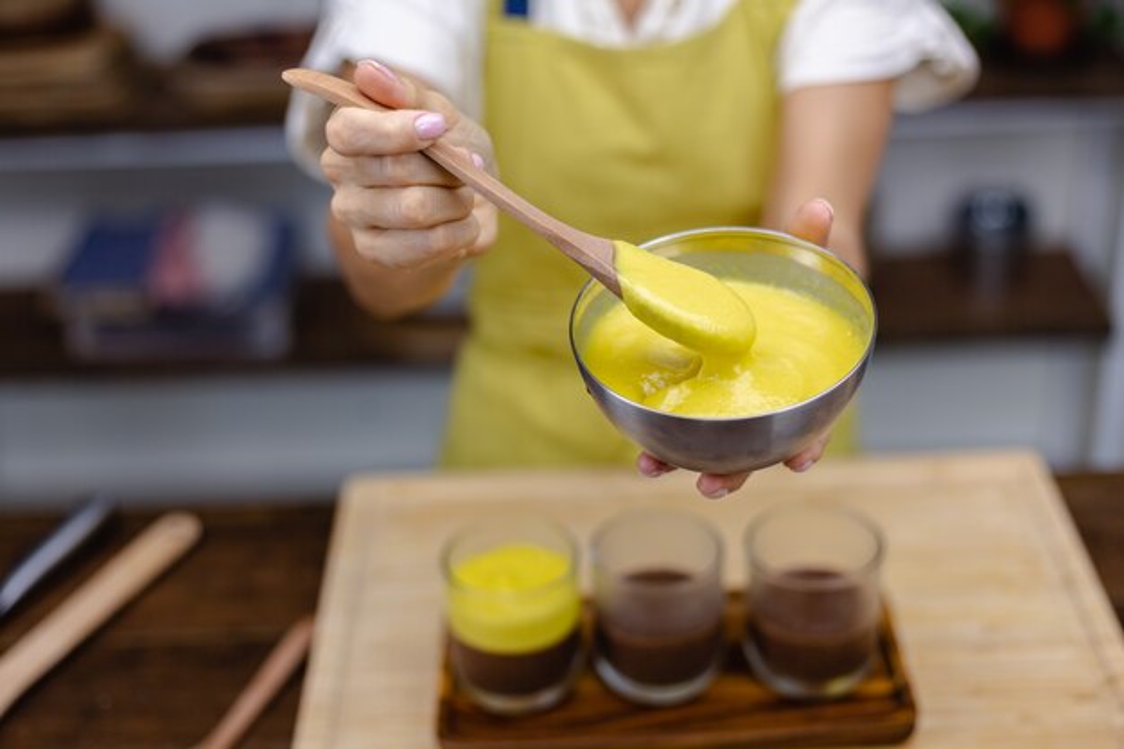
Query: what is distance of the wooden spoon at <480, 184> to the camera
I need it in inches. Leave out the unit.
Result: 38.7
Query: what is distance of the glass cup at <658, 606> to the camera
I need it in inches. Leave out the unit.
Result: 43.8
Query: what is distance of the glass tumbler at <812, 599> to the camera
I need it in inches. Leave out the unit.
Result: 43.6
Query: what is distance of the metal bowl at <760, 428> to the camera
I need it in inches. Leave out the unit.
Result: 36.3
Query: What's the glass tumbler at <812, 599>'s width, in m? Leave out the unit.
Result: 0.072
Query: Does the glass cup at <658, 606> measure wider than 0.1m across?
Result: no
